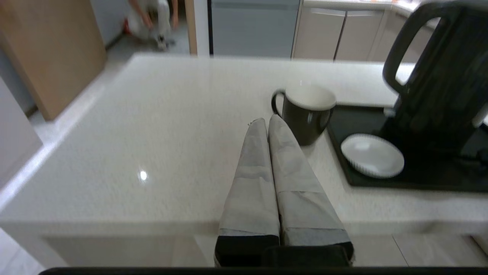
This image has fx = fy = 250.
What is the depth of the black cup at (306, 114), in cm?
44.1
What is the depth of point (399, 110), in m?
0.473
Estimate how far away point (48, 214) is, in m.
0.344
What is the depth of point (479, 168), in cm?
45.3
